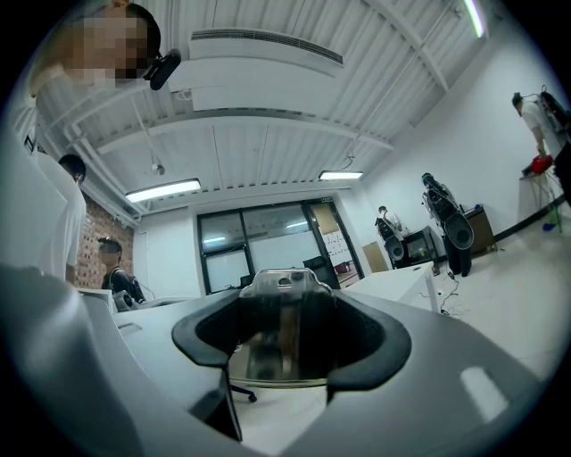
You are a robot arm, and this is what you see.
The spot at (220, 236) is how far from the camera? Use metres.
2.672 m

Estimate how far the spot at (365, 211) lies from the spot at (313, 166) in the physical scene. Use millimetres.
1974 mm

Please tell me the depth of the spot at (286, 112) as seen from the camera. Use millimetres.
1498 mm

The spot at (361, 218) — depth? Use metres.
3.369 m

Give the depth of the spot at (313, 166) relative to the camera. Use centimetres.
276.8 cm

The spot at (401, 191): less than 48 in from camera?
no

